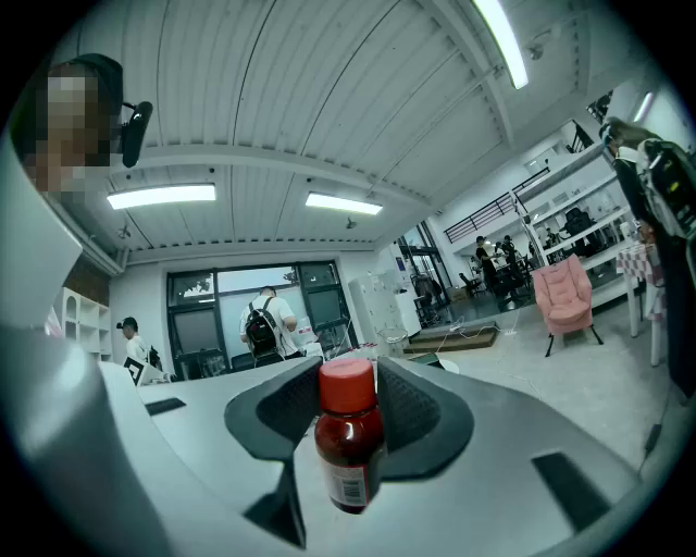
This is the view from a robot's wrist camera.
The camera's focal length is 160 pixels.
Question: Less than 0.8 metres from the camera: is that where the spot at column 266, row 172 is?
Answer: No.

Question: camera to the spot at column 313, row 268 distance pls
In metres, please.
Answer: 3.984

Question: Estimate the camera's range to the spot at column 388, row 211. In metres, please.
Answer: 3.390

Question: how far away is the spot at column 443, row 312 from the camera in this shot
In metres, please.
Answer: 4.907

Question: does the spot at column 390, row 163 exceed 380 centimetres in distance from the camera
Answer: No.

